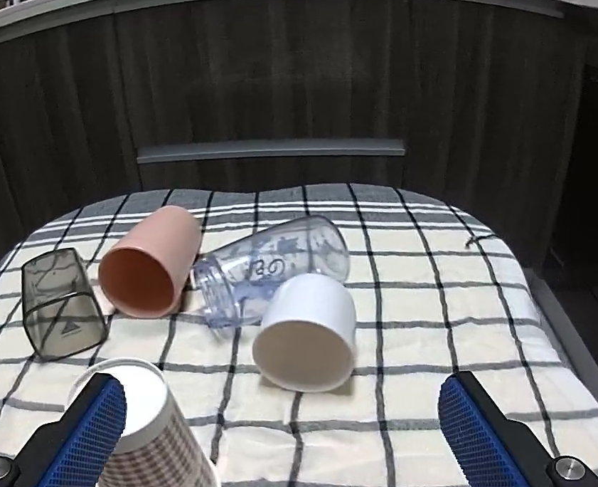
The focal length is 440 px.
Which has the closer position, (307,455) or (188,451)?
(188,451)

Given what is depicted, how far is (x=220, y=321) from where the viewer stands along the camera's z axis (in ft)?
1.136

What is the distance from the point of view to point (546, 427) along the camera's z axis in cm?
25.4

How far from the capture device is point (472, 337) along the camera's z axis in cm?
34.2

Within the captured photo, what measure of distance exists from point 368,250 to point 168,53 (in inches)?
24.91

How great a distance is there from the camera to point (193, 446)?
208 mm

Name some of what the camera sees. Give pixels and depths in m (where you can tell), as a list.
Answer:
- white cup (308,336): 0.276 m
- pink cup (148,272)
- checked paper cup (162,471): 0.181 m
- smoky square cup (60,304)
- clear bottle (276,272)

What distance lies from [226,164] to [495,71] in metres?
0.625

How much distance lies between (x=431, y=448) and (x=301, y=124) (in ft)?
2.496

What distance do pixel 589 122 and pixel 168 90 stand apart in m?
0.912

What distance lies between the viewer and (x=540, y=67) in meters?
0.805

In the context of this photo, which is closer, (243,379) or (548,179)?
(243,379)

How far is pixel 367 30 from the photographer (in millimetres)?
796

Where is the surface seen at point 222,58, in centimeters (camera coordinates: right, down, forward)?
(-15.3, -37.6, 82.7)

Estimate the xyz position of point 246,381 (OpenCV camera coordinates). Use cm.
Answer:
(-3.8, 10.2, 31.1)

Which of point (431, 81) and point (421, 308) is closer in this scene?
point (421, 308)

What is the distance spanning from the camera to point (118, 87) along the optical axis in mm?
849

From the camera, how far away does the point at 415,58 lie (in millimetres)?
822
